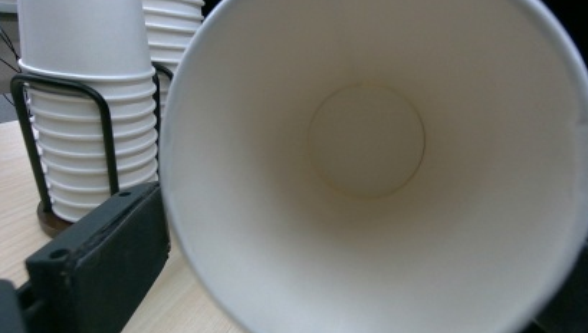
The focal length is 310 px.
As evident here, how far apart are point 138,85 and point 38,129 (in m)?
0.077

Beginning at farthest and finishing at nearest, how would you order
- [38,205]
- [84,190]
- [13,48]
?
[13,48] > [38,205] > [84,190]

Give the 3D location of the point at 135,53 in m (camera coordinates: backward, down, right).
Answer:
(-0.227, -0.082, -0.115)

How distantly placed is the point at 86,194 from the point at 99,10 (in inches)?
5.26

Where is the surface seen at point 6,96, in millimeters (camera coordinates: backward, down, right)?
(-1449, -326, -1345)

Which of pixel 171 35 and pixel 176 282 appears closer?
pixel 176 282

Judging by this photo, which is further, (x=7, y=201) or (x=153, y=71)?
(x=7, y=201)

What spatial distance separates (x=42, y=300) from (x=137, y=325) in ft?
0.583

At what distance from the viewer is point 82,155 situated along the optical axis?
225mm

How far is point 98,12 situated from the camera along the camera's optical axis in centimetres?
20.2

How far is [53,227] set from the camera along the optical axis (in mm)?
245

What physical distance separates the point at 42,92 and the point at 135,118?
5.8cm

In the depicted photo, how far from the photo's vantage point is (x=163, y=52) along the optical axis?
11.44 inches

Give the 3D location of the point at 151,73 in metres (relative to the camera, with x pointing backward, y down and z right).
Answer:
(-0.243, -0.072, -0.111)

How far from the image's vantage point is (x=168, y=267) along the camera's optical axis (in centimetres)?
24.1

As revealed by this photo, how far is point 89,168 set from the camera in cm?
23.1

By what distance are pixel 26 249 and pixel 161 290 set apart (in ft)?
0.380

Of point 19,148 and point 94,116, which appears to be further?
point 19,148

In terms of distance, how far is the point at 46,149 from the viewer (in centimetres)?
22.8

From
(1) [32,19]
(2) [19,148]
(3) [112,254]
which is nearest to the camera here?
(3) [112,254]

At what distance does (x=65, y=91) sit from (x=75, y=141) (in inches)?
1.41

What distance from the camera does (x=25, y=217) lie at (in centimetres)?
26.9

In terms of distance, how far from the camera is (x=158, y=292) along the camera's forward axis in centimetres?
22.0
